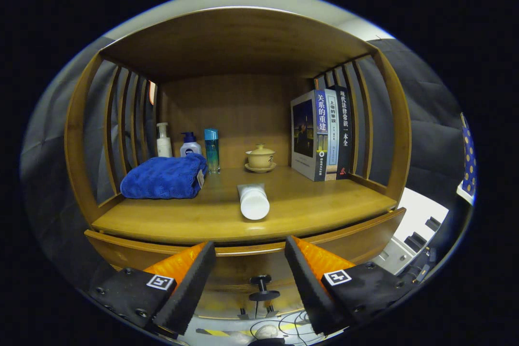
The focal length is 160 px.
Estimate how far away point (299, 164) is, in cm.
42.0
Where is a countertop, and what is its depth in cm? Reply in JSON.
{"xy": [166, 218], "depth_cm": 20.9}
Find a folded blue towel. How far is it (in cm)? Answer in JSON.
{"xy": [164, 177], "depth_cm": 27.0}
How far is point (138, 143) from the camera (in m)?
0.357
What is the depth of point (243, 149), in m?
0.488
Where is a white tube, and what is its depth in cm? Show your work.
Location: (253, 202)
Edges: (239, 203), (267, 199)
Span in pixels = √((267 - 239)² + (203 - 199)²) = 28 px
Actual span ≈ 3.8 cm
Depth = focal length · actual span / span in pixels = 160 · 3.8 / 28 = 21.7 cm
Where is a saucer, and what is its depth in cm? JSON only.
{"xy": [260, 170], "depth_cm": 42.2}
